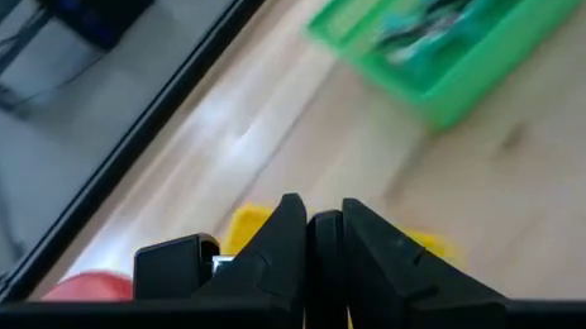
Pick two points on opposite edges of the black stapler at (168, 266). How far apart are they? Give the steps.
Physical size: about 2.2 cm
Endpoints: (134, 268), (211, 265)
Apparent size = sqrt((211 - 134)^2 + (268 - 265)^2) = 77 px
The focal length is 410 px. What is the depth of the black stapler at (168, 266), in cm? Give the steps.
Distance = focal length * physical size / apparent size = 410 * 2.2 / 77 = 11.7 cm
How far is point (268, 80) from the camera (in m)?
0.392
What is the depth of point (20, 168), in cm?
214.0
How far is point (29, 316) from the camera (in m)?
0.035
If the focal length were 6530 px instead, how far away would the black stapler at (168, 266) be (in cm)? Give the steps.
Distance = focal length * physical size / apparent size = 6530 * 2.2 / 77 = 186.6 cm
